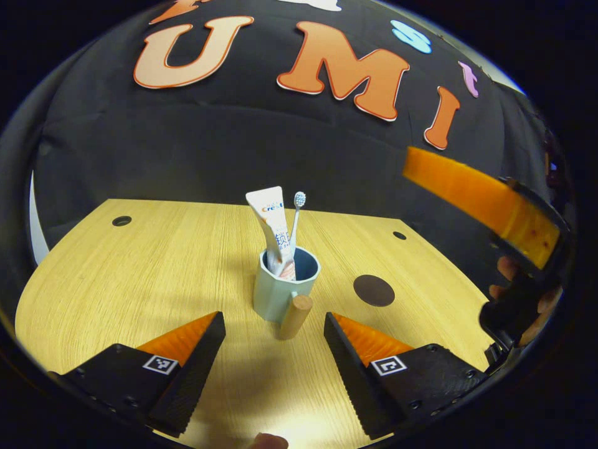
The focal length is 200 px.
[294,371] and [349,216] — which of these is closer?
[294,371]

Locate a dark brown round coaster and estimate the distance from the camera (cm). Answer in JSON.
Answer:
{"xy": [374, 290], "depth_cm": 38.8}

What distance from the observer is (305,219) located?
24.01 inches

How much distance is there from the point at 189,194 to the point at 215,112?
0.281 m

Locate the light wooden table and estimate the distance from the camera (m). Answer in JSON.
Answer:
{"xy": [145, 274], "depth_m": 0.264}

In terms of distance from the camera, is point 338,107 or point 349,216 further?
point 349,216

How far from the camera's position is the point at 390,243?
0.605m

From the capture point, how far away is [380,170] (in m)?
0.613

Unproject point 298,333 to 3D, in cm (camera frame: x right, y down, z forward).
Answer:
(0.4, 18.4, 25.8)

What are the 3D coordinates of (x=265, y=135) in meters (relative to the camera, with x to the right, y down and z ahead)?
(-0.080, -0.264, 0.464)

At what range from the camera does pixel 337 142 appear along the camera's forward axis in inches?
20.49

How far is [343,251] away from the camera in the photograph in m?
0.499

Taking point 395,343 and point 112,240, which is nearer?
point 395,343

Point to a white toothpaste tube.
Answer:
(270, 221)

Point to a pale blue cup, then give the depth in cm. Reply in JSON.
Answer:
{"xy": [284, 287], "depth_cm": 22.4}

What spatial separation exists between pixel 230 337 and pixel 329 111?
598mm

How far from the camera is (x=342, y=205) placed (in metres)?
0.675

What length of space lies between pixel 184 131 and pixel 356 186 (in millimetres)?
551

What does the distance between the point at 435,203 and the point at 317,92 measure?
0.700m

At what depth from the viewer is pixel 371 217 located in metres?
0.745

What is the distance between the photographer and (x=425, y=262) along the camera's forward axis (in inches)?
21.43

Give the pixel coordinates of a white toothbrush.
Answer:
[300, 199]

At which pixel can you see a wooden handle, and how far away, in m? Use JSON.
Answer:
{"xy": [294, 317], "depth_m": 0.206}
